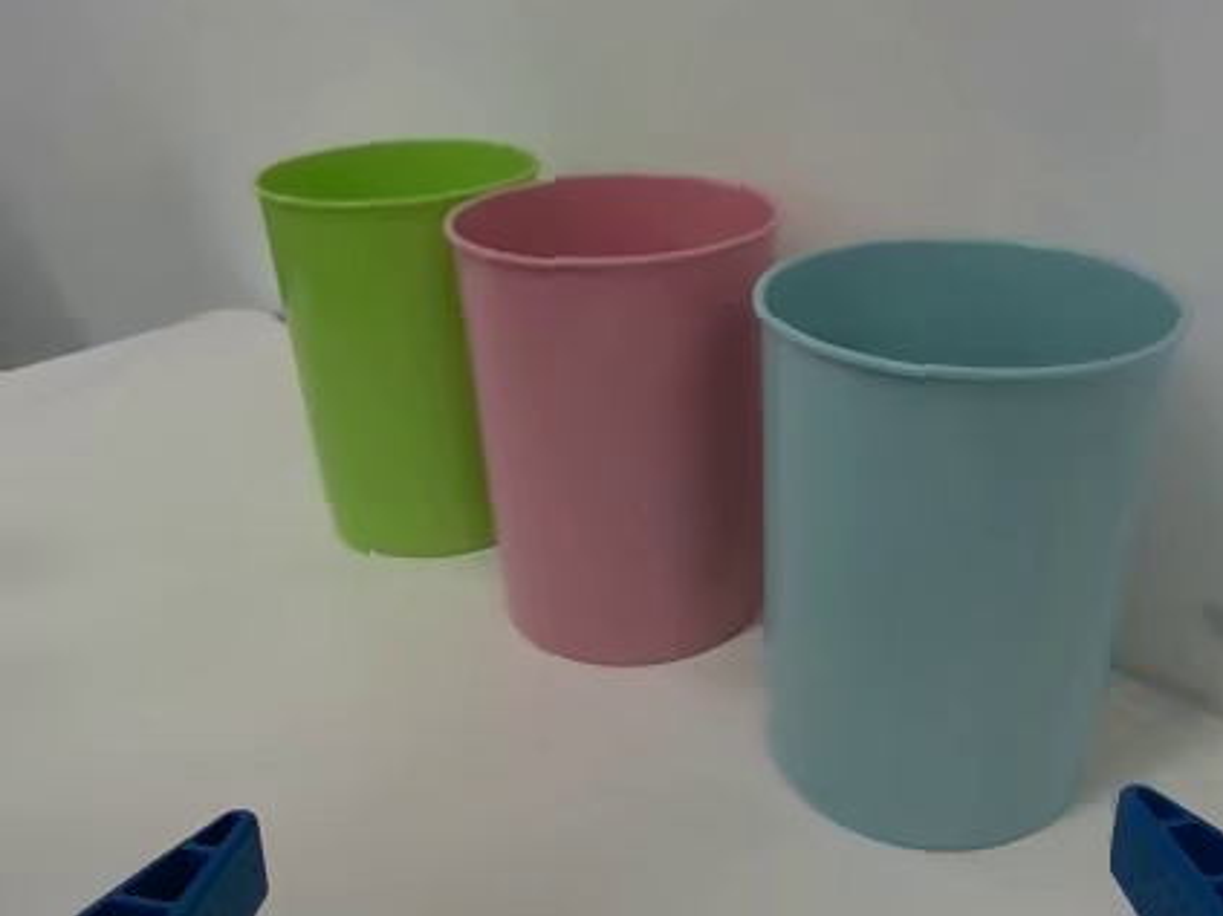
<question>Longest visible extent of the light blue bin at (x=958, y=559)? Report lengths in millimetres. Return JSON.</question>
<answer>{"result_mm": 267}</answer>
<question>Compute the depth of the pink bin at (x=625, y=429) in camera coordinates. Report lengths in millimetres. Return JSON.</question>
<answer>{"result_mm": 536}</answer>
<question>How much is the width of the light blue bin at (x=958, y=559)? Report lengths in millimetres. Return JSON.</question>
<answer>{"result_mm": 144}</answer>
